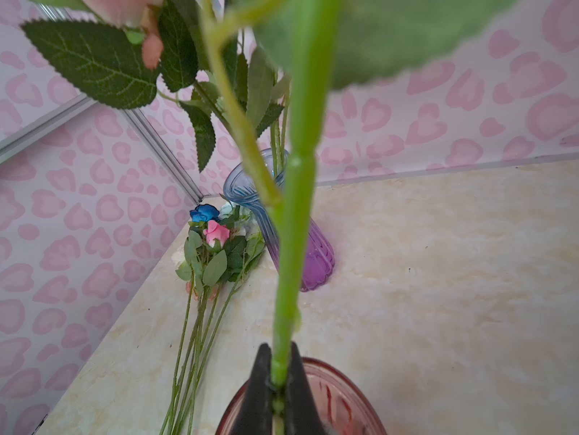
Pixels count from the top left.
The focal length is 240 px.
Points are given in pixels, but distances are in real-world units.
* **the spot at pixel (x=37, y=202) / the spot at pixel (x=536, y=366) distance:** 0.898 meters
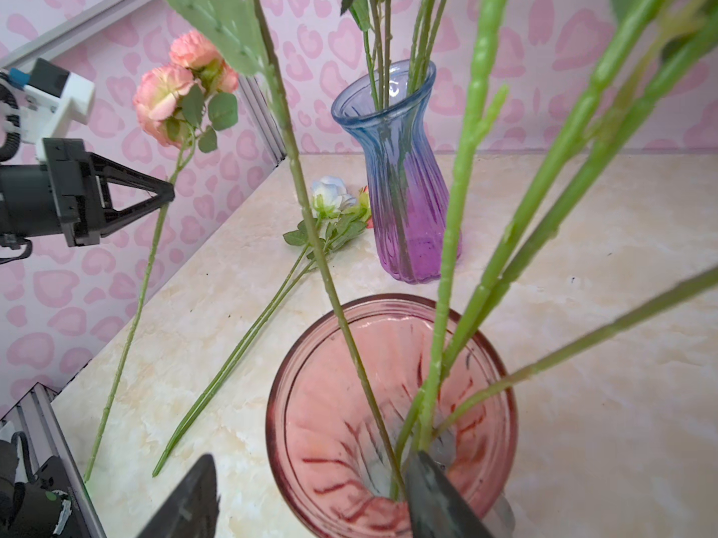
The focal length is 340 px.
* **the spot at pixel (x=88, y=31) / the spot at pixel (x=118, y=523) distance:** 0.695 meters
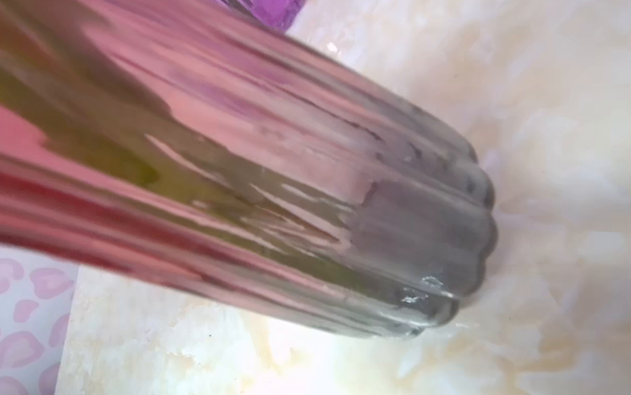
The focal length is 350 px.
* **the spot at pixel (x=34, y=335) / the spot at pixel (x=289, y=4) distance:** 0.679 meters
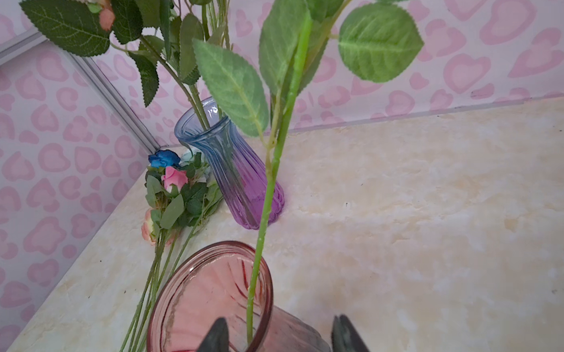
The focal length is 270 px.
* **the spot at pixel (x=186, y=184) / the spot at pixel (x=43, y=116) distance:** 0.435 meters
